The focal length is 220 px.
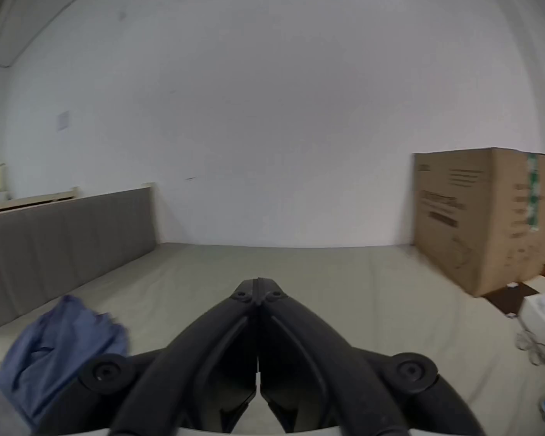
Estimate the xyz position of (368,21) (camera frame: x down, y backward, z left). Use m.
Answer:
(-1.100, -0.840, -0.591)

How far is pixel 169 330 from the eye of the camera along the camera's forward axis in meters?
0.526

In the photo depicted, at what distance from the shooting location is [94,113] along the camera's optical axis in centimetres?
118.3

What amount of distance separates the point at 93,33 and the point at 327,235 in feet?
8.390

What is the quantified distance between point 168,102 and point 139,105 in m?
0.243

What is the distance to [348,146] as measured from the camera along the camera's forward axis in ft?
3.431

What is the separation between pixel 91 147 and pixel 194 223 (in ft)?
3.511

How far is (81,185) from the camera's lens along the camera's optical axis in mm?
1332

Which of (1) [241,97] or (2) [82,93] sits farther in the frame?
(2) [82,93]

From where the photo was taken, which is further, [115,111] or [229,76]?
[115,111]

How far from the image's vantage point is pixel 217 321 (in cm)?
7.7

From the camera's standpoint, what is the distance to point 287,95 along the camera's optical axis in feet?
3.348

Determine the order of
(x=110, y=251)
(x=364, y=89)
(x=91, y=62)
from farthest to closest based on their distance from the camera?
1. (x=91, y=62)
2. (x=364, y=89)
3. (x=110, y=251)

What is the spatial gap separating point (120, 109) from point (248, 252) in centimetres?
129.9

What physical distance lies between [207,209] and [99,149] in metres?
1.006

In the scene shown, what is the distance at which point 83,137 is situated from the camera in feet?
4.069

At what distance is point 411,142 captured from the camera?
99.0cm

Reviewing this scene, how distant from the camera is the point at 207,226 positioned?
1.243 meters

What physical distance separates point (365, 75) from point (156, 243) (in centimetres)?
155.1

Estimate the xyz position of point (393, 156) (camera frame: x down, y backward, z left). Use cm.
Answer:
(-30.4, -102.4, -64.4)

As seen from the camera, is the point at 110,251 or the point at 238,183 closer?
the point at 110,251

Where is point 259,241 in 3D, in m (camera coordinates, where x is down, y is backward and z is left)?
(0.132, -1.218, 0.070)

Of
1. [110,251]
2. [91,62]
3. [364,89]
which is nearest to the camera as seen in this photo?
[110,251]
